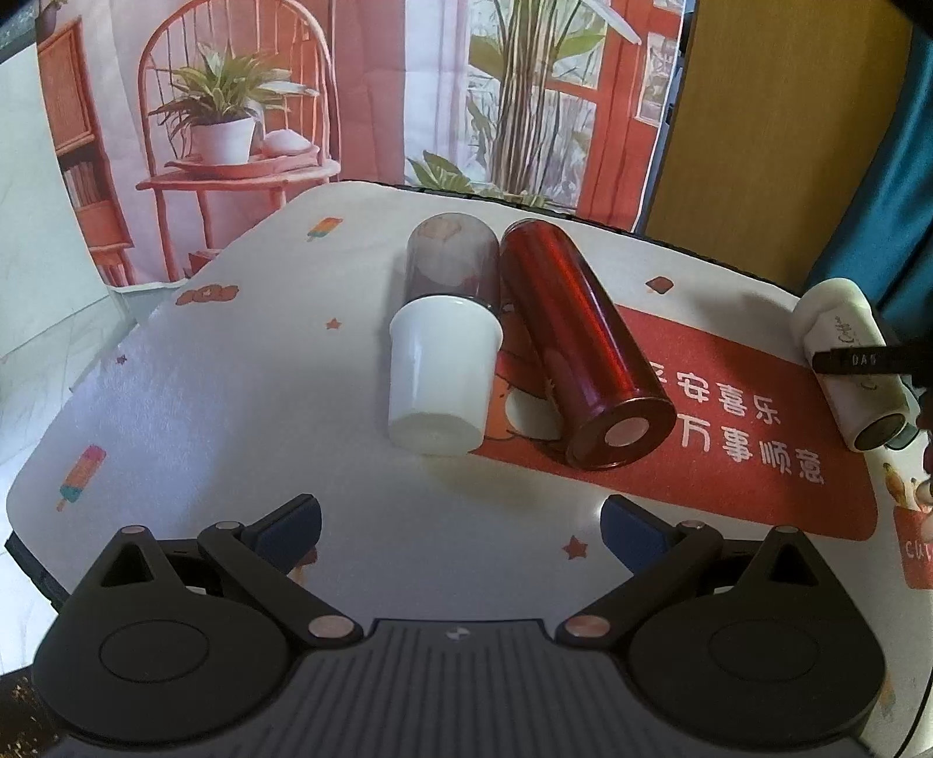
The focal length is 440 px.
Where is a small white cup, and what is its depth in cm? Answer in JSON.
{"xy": [445, 338], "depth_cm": 20.8}
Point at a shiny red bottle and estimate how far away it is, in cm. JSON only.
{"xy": [607, 393], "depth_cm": 19.5}
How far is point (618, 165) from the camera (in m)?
0.527
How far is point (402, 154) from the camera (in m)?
0.569
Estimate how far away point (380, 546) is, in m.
0.192
